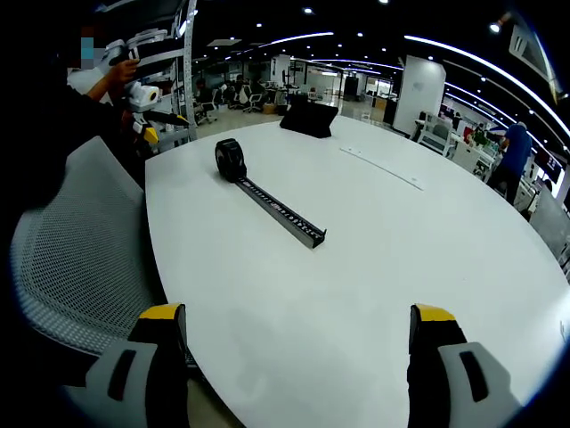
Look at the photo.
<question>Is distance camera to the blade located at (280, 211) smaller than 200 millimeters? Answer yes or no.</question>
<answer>no</answer>
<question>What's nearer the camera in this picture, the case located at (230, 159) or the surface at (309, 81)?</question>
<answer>the case located at (230, 159)</answer>
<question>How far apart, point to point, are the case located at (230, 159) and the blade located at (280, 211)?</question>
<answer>168 millimeters</answer>
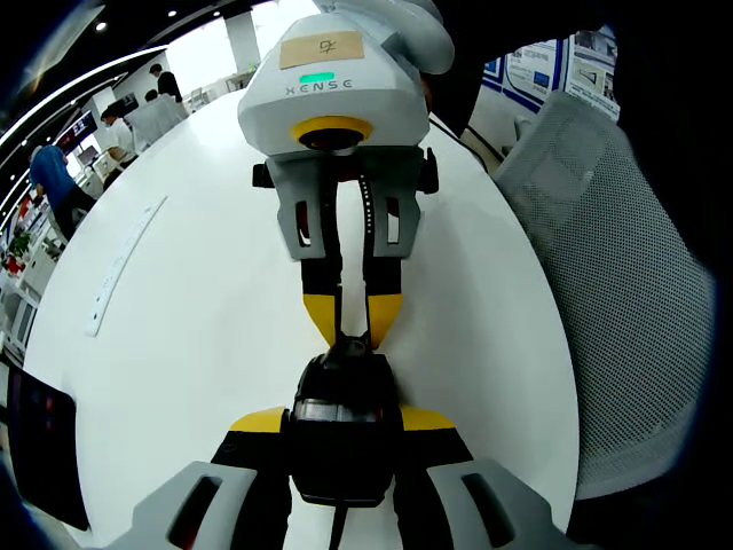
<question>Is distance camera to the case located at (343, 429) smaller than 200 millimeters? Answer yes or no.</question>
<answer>yes</answer>
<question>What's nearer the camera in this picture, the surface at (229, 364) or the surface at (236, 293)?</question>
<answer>the surface at (229, 364)</answer>
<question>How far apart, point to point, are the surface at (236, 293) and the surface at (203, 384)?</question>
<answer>91 millimeters</answer>
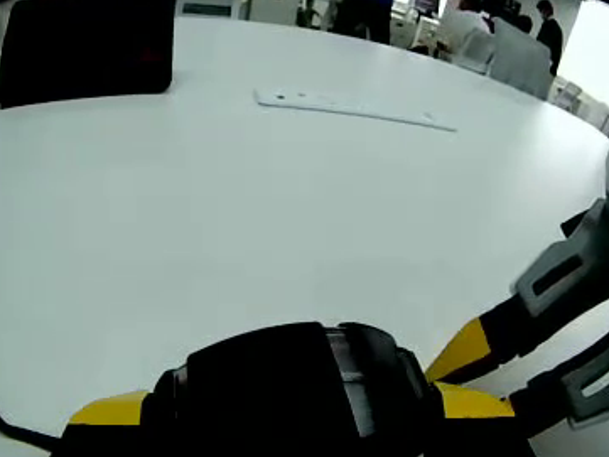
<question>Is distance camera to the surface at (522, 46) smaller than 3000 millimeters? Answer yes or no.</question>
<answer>yes</answer>
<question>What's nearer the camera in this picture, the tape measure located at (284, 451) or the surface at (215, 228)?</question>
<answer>the tape measure located at (284, 451)</answer>
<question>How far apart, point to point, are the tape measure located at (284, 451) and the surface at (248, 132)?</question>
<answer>310 millimeters</answer>
